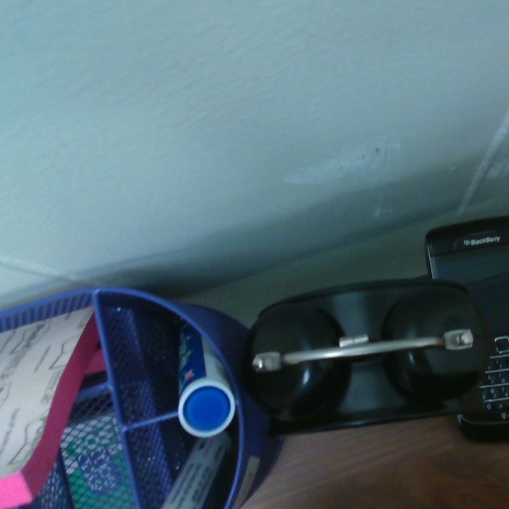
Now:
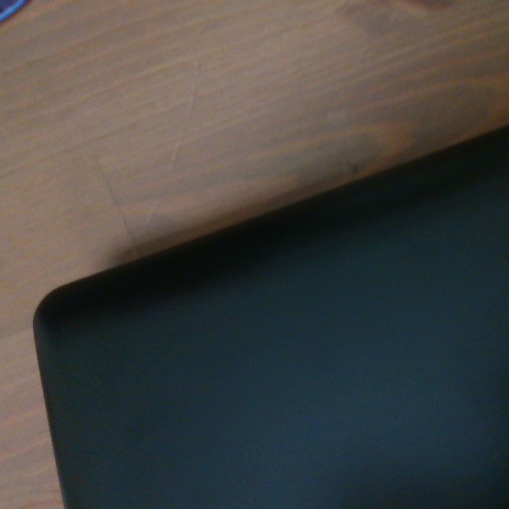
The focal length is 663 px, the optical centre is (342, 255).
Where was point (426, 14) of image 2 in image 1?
out of view
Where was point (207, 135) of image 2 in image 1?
out of view
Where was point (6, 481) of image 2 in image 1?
out of view
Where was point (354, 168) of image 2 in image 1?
out of view
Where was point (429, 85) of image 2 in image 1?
out of view
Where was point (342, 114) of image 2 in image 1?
out of view
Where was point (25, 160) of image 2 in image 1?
out of view
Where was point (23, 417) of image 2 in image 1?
out of view
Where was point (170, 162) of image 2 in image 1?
out of view
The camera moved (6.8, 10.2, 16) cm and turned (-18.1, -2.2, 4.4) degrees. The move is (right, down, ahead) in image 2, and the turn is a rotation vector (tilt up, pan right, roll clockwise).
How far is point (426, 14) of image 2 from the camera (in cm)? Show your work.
In image 1: out of view, so can't triangulate
Depth by eye ~ 20.2 cm
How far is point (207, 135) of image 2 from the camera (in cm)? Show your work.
In image 1: out of view, so can't triangulate
Depth by eye ~ 21.3 cm
